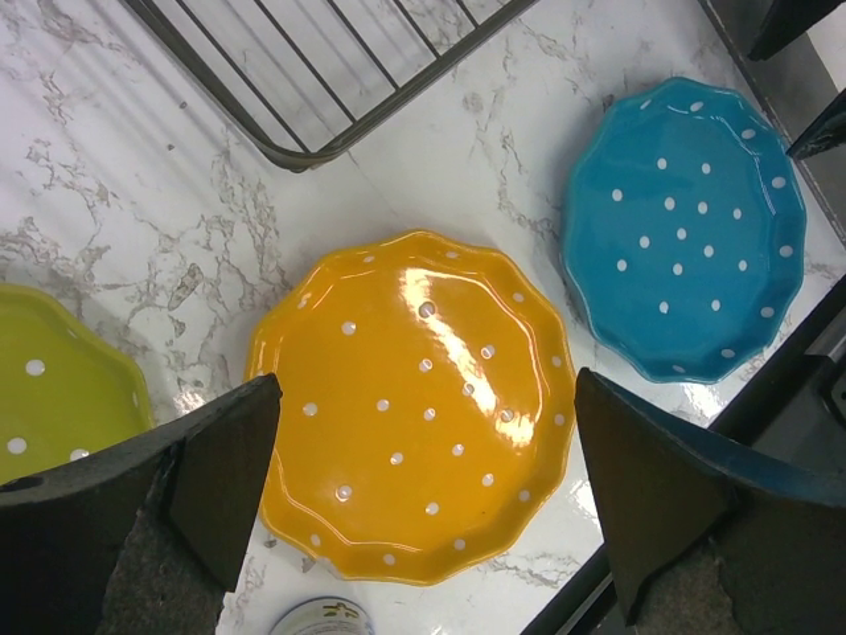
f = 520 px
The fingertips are 15.3 centimetres off the work surface.
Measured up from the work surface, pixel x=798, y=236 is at 2.4 centimetres.
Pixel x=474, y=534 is 1.6 centimetres above the work surface.
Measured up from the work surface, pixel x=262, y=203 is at 0.0 centimetres.
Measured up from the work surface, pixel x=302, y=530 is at 2.0 centimetres.
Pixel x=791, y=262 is 2.2 centimetres above the work surface.
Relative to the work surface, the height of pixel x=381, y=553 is 1.6 centimetres.
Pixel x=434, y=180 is 0.0 centimetres above the work surface.
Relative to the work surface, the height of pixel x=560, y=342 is 2.4 centimetres.
